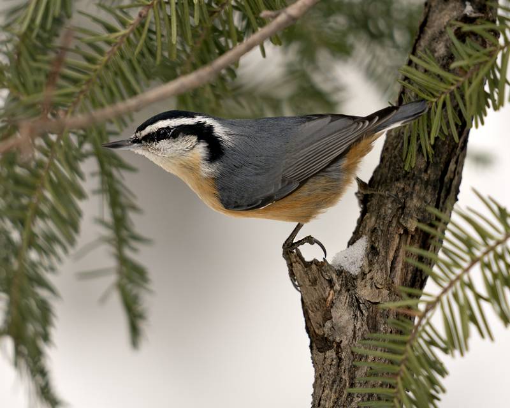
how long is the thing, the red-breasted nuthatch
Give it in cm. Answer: 11.1 centimeters
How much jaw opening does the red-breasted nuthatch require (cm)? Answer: 4.5 centimeters
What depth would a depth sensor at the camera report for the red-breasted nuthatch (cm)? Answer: 31.1 centimeters
